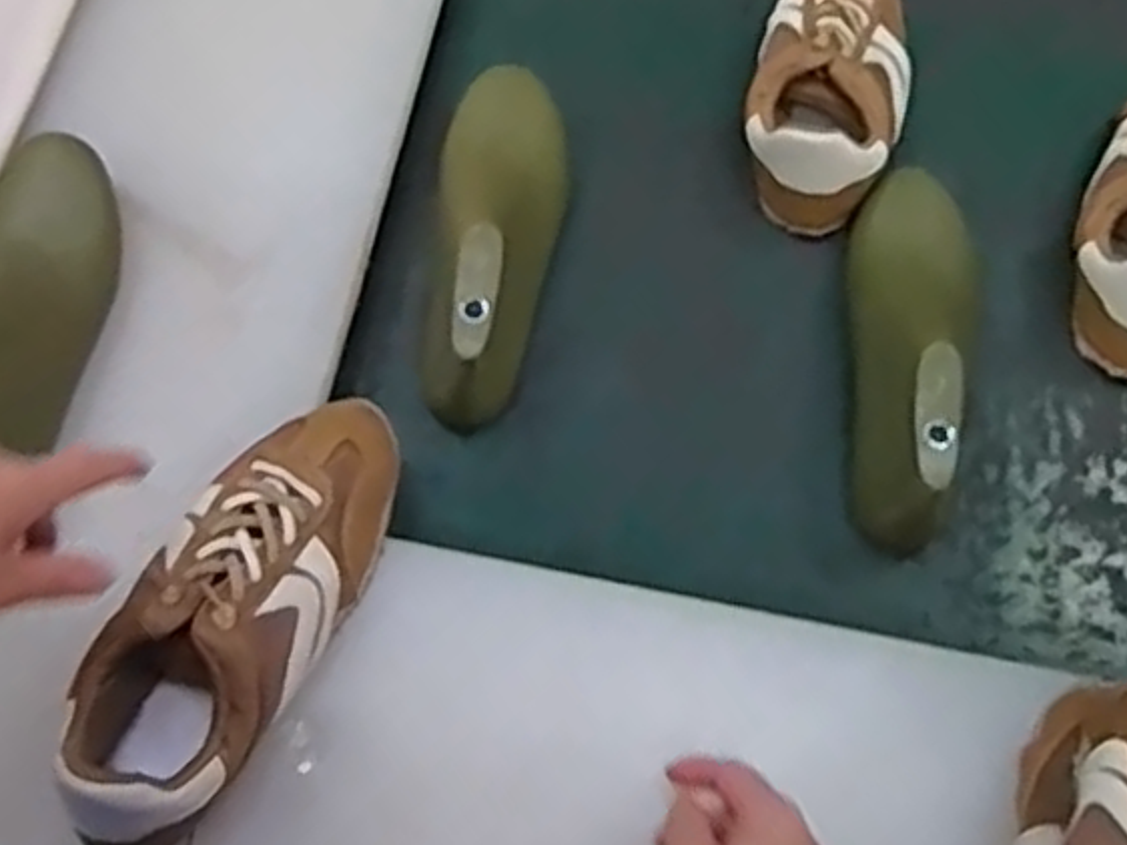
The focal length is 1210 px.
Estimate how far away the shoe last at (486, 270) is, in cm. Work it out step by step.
Edges: (516, 66), (479, 428)
Real size ≈ 21.7 cm
Apparent size = √((516 - 479)² + (428 - 66)²) = 364 px
Distance from the camera = focal length · real size / apparent size = 1210 · 21.7 / 364 = 72.1 cm
